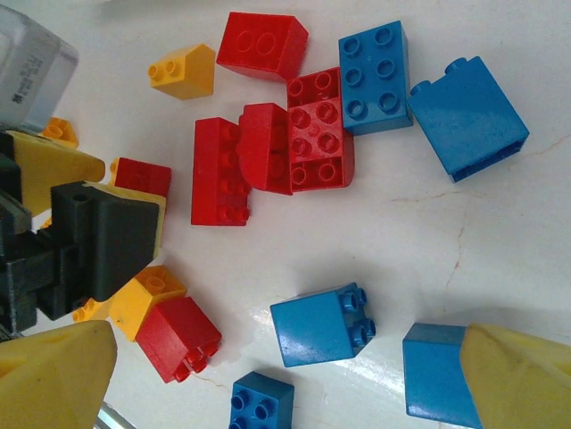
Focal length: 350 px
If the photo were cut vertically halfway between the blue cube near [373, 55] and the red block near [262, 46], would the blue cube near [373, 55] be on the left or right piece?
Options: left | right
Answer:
right
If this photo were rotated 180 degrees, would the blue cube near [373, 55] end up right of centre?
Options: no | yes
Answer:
no
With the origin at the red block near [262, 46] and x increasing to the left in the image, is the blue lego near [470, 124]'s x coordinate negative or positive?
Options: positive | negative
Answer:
negative
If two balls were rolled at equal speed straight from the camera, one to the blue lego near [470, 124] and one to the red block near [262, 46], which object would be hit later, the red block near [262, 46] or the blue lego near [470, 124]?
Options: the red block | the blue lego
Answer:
the red block
